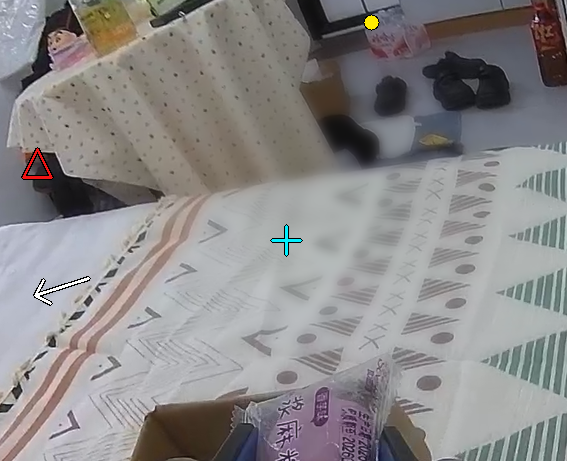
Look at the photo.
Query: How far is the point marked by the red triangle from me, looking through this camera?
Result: around 1.713 m
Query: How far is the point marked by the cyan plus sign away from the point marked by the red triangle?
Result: around 1.329 m
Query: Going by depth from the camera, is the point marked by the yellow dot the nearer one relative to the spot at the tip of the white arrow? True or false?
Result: false
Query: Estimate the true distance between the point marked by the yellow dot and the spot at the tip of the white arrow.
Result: around 2.163 m
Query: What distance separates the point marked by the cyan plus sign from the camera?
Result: around 0.671 m
